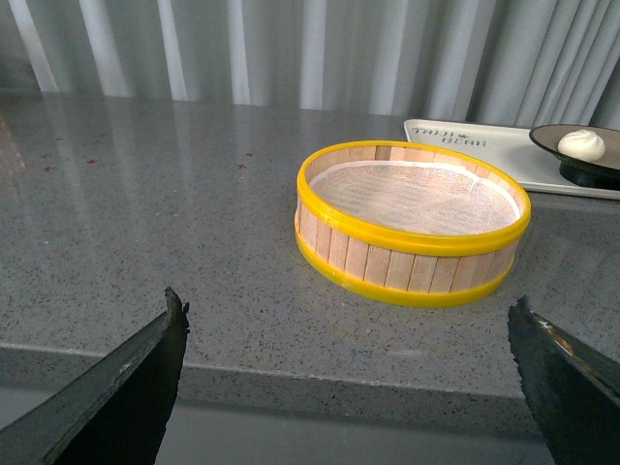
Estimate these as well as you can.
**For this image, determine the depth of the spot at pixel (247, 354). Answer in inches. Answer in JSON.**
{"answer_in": 10.5}

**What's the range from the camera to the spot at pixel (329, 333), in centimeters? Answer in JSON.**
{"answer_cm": 28.6}

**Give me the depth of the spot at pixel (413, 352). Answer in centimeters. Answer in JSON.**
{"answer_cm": 27.6}

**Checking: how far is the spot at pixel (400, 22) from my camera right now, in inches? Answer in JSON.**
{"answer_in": 27.8}

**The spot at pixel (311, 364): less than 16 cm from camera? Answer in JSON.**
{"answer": false}

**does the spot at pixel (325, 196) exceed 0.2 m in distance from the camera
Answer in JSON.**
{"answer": true}

